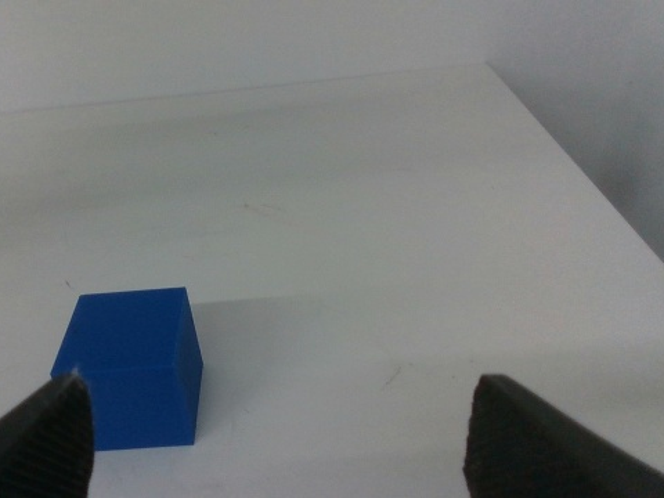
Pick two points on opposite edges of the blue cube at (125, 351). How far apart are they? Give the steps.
Physical size ≈ 6.9 cm
Edges: (122, 291), (132, 447)
Size in pixels = √((132 - 122)² + (447 - 291)²) = 156 px
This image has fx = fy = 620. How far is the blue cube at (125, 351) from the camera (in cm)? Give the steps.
Distance = focal length × physical size / size in pixels = 620 × 6.9 / 156 = 27.4 cm
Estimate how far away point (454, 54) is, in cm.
61.1
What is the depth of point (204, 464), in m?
0.268
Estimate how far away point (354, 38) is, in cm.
60.4
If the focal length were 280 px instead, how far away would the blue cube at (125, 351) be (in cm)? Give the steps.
Distance = focal length × physical size / size in pixels = 280 × 6.9 / 156 = 12.4 cm
